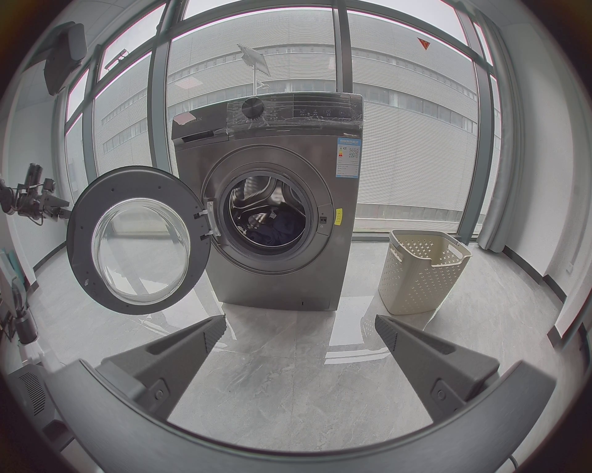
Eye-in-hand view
Distance of pixel x=378, y=171 from the lens, in millimetres? ~1123 mm.
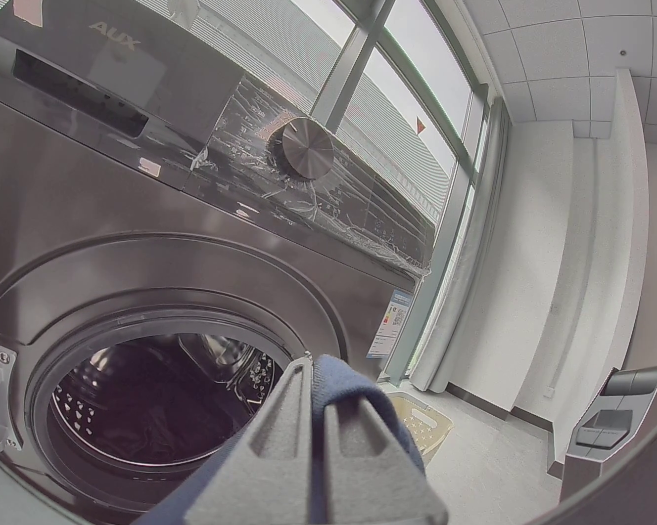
Distance of pixel x=97, y=96 from the lens, in millimetres? ~113 mm.
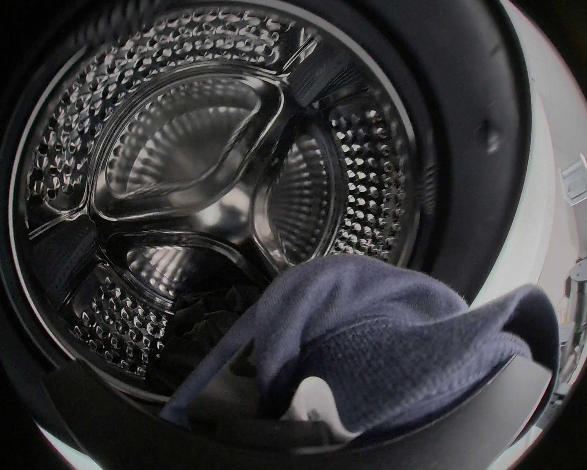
Distance of the steel drum at x=182, y=142 from the lens, in millimetres? ~203 mm.
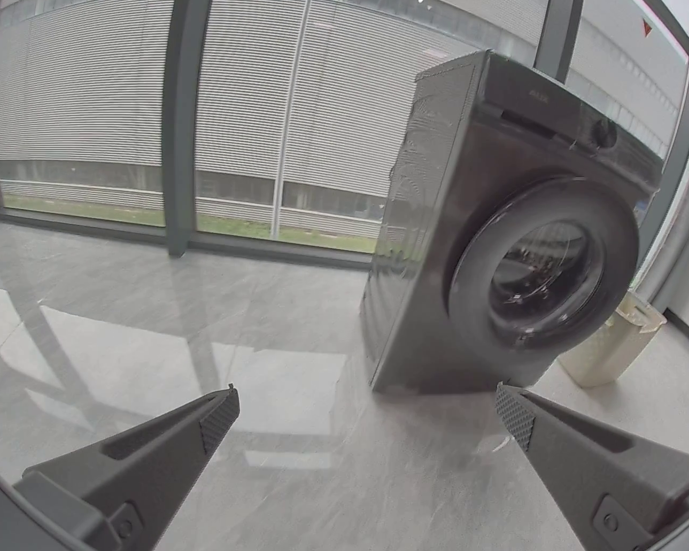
Distance of pixel x=128, y=211 from the lens, in millimetres? ~1135 mm.
